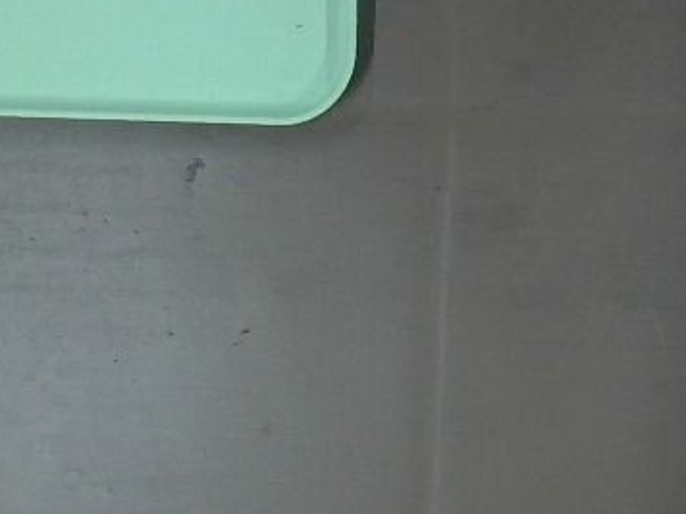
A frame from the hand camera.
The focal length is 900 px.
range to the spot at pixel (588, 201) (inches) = 16.7
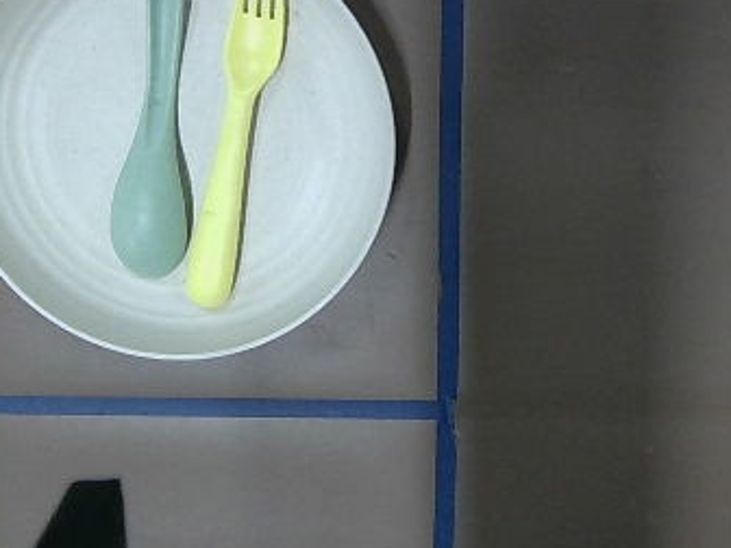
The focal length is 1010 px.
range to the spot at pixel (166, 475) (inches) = 20.4
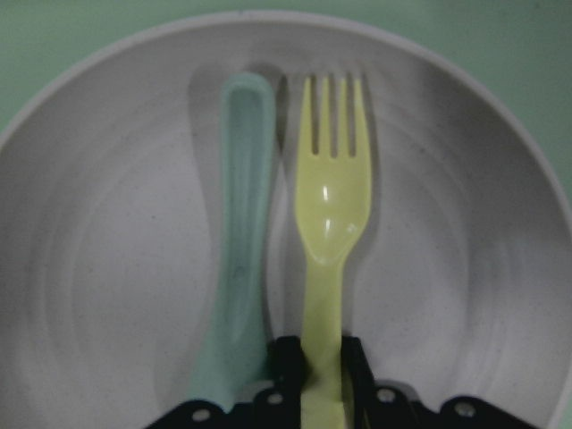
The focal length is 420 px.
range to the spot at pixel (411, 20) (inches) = 5.4
